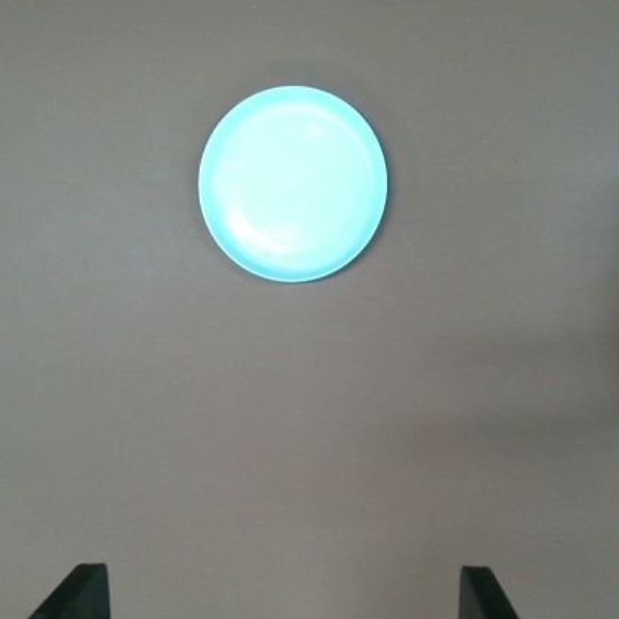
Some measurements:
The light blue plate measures 18.4 centimetres across.
